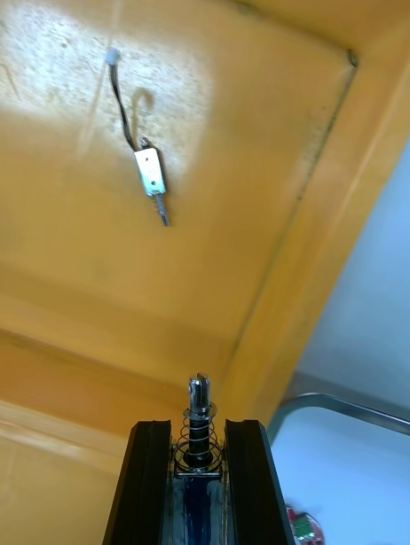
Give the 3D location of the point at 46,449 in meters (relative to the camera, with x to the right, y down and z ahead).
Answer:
(-0.103, 0.116, 0.226)

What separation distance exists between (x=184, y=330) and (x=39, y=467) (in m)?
0.189

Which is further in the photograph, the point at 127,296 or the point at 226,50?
the point at 127,296

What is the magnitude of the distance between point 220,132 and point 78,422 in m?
0.211

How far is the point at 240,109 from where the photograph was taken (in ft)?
0.744

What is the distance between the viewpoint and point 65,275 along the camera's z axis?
0.853ft

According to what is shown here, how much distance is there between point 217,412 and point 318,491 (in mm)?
134

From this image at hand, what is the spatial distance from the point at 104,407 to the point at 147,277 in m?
0.096

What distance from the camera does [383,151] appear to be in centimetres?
17.1

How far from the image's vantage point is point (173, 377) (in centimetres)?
28.4

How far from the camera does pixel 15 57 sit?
0.218 m

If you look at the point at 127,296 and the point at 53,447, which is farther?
the point at 127,296

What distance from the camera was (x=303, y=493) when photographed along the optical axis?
31.4 centimetres

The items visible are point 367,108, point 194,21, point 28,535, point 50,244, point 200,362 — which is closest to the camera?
point 367,108

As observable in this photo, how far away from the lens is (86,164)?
0.777 feet

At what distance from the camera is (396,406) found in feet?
0.952

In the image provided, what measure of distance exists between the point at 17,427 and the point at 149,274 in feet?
0.431

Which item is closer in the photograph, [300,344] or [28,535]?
[300,344]

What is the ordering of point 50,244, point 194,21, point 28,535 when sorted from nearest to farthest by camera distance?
1. point 194,21
2. point 50,244
3. point 28,535

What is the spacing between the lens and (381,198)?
0.244 m

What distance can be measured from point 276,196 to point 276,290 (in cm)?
6.5

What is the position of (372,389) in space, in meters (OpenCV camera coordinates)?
(0.137, 0.096, 0.286)

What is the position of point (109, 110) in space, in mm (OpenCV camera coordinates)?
(-63, -108, 227)
